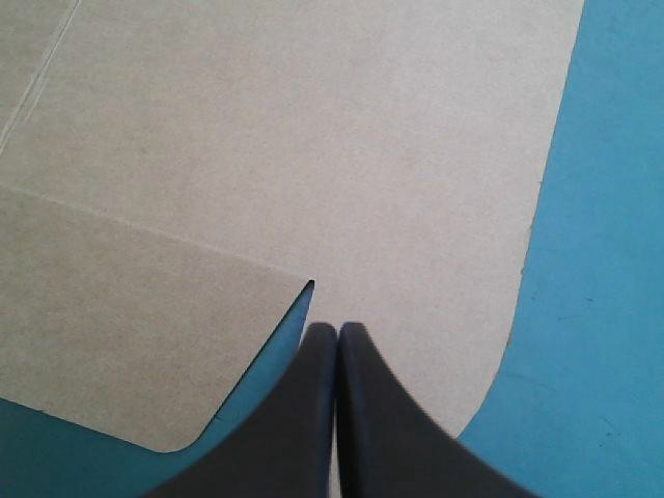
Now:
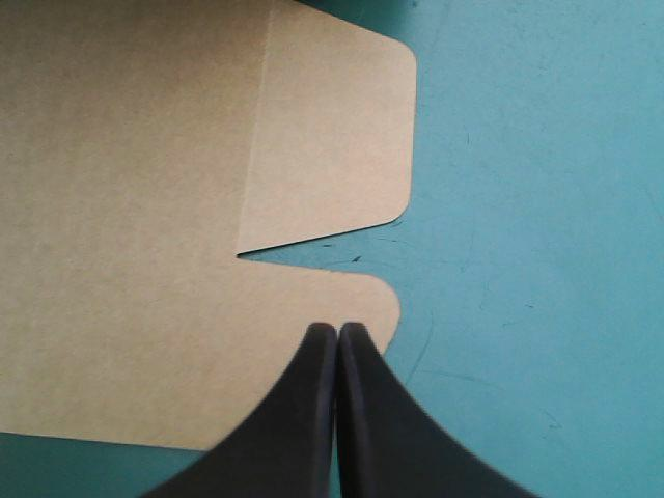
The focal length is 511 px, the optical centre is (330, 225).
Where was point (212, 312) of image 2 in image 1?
[238, 295]
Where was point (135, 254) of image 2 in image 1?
[157, 230]
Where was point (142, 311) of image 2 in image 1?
[164, 291]
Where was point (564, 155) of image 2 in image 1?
[633, 132]
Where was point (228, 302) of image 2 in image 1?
[256, 284]
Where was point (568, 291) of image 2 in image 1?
[632, 284]
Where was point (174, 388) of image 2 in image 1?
[197, 375]
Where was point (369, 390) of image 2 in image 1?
on the gripper
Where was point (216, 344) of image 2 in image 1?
[242, 330]
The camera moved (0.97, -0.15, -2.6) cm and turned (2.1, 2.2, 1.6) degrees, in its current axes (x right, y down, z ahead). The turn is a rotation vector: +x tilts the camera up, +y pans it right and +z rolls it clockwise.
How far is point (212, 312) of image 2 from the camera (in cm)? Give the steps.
In image 1: (238, 295)
Lens distortion: small
With the camera's turn undone = (238, 295) rotated by (-2.1, -2.2, -1.6) degrees = (219, 318)
Parallax in x = 219 − 212 = 7 px, too small to triangulate
Estimated depth ≈ 28.3 cm
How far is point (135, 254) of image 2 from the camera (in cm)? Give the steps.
In image 1: (157, 230)
Lens distortion: small
With the camera's turn undone = (157, 230) rotated by (-2.1, -2.2, -1.6) degrees = (135, 254)
Parallax in x = 135 − 135 = 0 px, too small to triangulate
Estimated depth ≈ 28.9 cm
